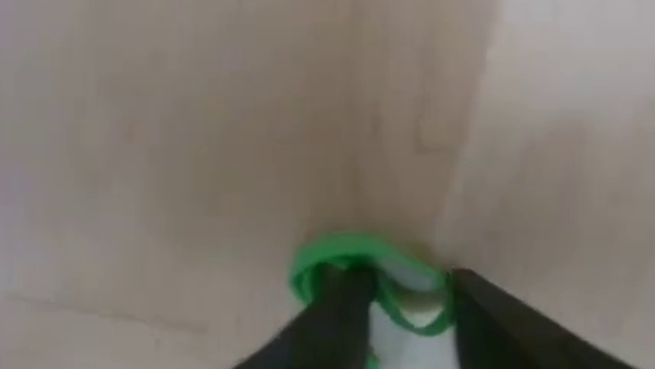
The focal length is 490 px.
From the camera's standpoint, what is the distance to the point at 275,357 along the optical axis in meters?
0.065

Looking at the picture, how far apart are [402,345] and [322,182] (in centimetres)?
4.1

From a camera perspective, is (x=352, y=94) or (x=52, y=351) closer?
(x=352, y=94)

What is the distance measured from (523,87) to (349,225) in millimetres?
43

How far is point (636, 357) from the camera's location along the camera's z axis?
103 mm

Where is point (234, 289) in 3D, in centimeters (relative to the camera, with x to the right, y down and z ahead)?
(-2.0, 2.3, 10.9)

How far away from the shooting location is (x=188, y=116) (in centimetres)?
9.9

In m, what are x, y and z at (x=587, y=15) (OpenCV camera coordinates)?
(0.047, -0.030, 0.086)

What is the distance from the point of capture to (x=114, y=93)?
0.100 metres

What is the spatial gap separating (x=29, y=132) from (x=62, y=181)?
11 millimetres

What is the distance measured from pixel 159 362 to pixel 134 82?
0.063 meters

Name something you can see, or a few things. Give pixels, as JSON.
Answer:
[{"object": "green rubber band", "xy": [364, 246]}]

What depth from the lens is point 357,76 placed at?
0.093 metres

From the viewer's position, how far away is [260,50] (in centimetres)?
9.4

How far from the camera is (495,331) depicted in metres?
0.077

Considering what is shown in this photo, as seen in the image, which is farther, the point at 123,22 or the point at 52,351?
the point at 52,351

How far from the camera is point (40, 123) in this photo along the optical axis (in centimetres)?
10.3
